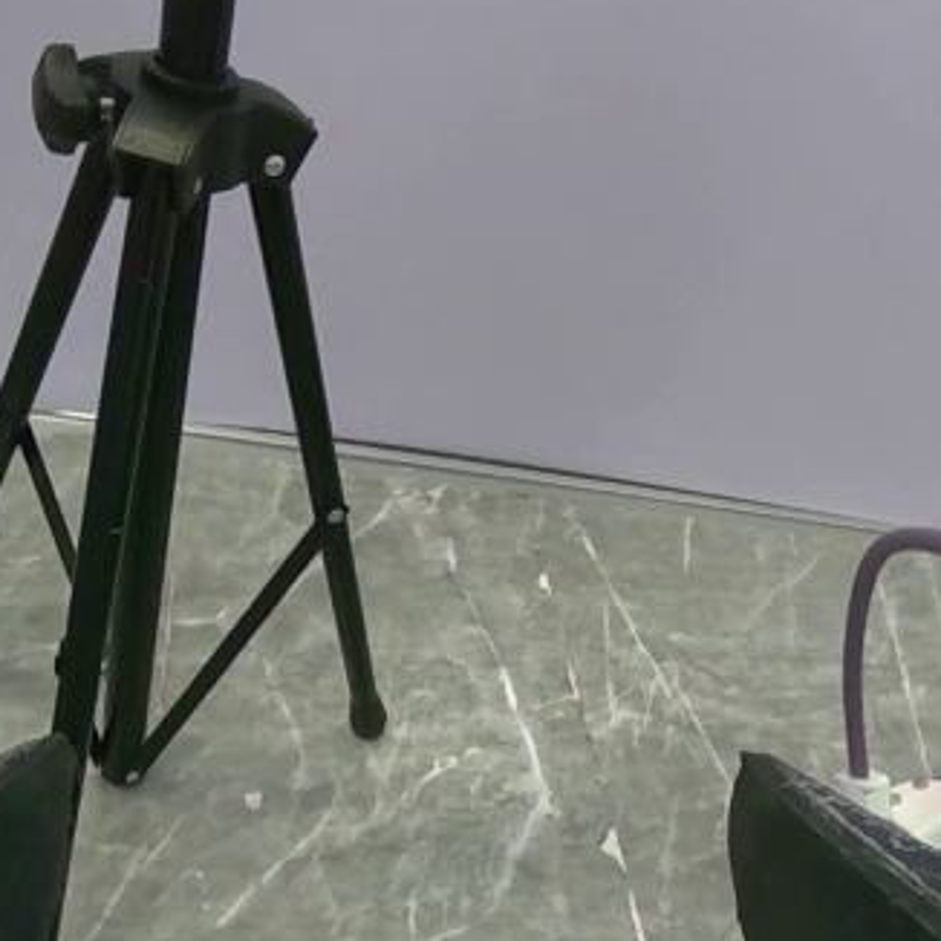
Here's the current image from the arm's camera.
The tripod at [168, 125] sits 0.294 m from the camera.
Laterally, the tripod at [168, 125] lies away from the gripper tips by 0.069 m left.
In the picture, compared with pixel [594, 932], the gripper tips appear higher.
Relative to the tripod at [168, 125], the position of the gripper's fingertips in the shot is lower.
